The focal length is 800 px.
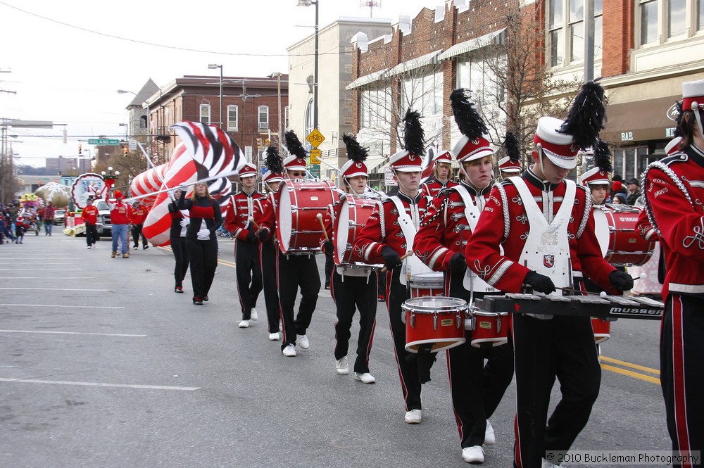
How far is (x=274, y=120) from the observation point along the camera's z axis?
74188 millimetres

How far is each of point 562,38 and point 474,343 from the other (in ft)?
71.1

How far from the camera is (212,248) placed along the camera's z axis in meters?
13.2

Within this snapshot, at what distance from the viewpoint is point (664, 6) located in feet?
69.8

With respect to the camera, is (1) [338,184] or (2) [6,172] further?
(2) [6,172]

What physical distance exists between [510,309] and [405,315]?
4.56 ft

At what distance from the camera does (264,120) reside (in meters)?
73.8

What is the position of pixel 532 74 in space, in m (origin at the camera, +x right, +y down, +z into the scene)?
(4.63, -4.10, 20.41)

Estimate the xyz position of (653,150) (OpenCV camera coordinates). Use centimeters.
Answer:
(817, -227, 2156)

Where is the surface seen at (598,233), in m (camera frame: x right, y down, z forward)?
(3.07, -0.01, 9.91)

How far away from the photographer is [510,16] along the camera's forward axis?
20.2 meters

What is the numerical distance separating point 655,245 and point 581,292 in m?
6.69

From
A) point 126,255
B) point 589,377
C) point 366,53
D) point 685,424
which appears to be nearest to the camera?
point 685,424

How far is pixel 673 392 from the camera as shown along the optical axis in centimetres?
364

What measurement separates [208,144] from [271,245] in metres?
16.1

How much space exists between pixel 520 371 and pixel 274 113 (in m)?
71.0

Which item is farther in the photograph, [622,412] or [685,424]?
[622,412]

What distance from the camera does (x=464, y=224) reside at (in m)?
5.45

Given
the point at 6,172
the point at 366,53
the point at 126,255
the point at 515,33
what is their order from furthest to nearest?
the point at 6,172
the point at 366,53
the point at 126,255
the point at 515,33

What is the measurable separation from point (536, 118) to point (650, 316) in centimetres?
1629

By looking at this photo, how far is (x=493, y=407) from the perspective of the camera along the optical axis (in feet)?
18.2

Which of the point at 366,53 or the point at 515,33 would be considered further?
the point at 366,53

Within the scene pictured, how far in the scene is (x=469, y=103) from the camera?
5656 mm
